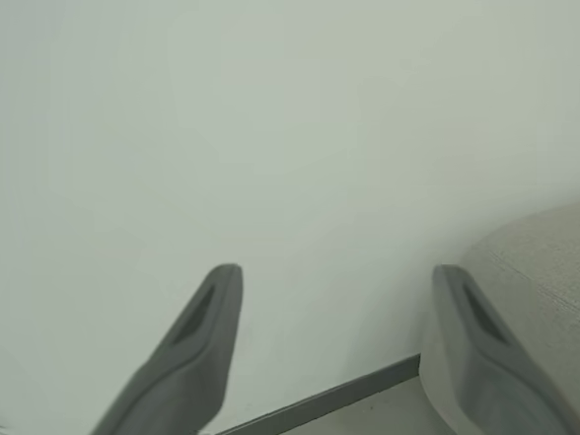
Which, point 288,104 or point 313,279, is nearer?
point 288,104

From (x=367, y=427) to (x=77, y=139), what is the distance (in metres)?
0.529

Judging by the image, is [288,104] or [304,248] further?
[304,248]

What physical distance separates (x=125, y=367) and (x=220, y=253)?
0.505 feet

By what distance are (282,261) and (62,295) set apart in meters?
0.212

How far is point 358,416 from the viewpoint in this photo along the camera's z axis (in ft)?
2.267

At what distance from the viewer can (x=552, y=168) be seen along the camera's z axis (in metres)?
0.656

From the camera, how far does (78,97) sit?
38.7cm

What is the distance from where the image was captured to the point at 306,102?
46.2 cm

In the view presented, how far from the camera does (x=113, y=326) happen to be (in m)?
0.491

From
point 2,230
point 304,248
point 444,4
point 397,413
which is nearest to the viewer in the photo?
point 2,230

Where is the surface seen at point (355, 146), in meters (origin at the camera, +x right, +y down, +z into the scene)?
(0.070, -0.075, 0.507)

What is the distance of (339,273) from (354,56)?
0.835 ft

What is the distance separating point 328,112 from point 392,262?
0.230 meters

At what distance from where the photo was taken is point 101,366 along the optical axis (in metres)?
0.506

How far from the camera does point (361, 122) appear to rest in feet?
1.631

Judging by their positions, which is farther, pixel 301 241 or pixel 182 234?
pixel 301 241

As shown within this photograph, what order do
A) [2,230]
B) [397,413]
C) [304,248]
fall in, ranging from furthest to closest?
[397,413], [304,248], [2,230]

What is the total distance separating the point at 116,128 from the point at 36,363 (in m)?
0.238

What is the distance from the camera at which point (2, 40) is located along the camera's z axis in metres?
0.352

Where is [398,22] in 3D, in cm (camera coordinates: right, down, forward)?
(10.5, -19.0, 45.8)

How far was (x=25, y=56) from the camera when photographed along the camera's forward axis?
0.361m

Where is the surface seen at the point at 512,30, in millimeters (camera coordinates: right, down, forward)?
(249, -211, 514)
